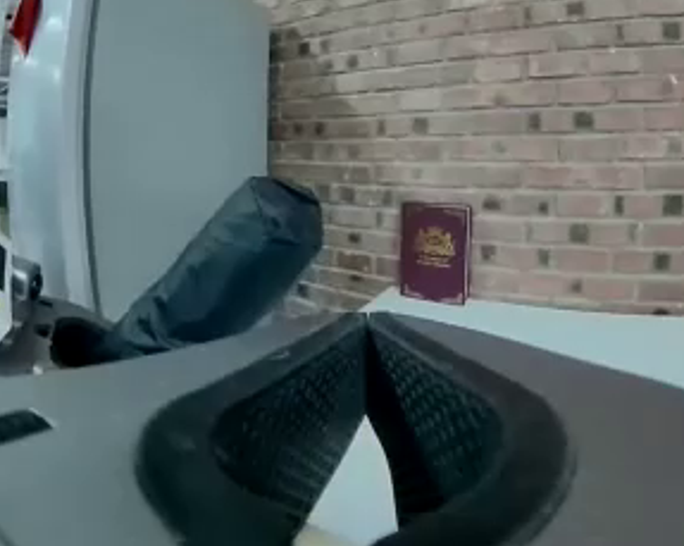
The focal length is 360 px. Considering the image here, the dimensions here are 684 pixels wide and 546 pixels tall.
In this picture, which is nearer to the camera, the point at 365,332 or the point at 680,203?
the point at 365,332

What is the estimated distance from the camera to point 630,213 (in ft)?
1.96

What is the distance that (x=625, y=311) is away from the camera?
0.66 m

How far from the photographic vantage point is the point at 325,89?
2.838ft

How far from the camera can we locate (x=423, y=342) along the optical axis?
10.3 cm

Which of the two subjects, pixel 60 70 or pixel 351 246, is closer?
pixel 60 70

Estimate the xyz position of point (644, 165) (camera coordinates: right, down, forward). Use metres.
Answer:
(0.590, -0.163, 0.551)

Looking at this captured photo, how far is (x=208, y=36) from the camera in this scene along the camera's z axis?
0.68 metres

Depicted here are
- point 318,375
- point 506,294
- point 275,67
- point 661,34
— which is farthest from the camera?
point 275,67

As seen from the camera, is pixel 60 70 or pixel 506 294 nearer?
pixel 60 70

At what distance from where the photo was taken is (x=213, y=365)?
88 millimetres

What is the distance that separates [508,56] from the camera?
0.61m

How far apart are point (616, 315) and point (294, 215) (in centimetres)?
75.7

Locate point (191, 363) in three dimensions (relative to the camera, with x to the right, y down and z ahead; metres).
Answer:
(-0.035, 0.023, 0.089)

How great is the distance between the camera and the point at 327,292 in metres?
1.06

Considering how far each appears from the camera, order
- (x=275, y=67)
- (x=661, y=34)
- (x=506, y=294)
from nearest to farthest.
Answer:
(x=661, y=34)
(x=506, y=294)
(x=275, y=67)

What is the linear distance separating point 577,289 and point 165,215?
87.5 centimetres

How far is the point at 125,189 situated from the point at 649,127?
102.3 cm

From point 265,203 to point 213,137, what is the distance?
0.69m

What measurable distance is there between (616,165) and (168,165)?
3.001ft

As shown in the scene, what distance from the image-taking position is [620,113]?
0.54 m

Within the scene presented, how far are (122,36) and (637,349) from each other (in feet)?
3.58

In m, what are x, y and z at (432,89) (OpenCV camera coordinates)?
(0.204, -0.401, 0.718)
